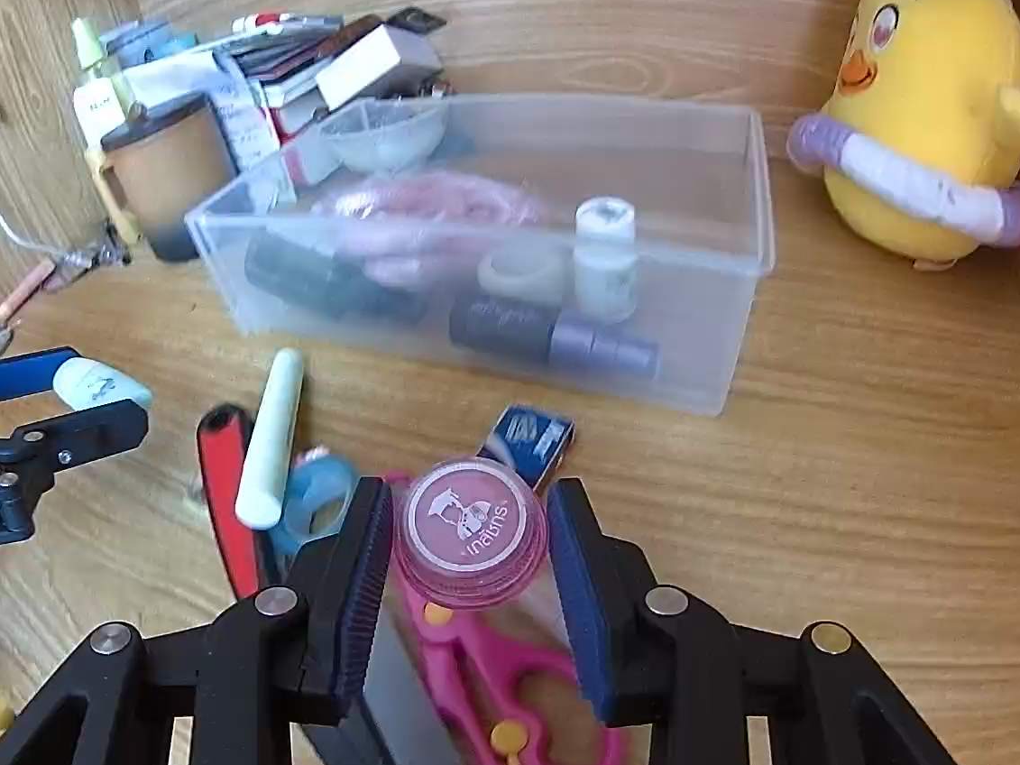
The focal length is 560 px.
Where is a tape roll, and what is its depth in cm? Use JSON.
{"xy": [512, 271], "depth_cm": 19.5}
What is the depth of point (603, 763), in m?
0.115
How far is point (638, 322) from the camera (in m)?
0.188
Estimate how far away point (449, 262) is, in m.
0.205
